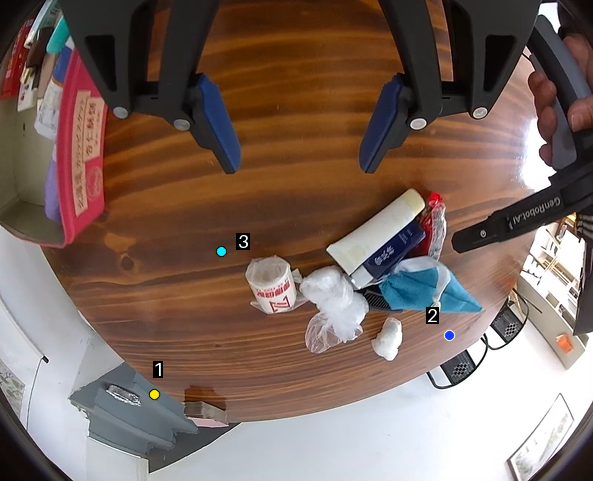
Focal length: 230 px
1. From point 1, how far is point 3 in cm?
128.9
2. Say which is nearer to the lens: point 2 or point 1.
point 2
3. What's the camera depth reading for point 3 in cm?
19.7
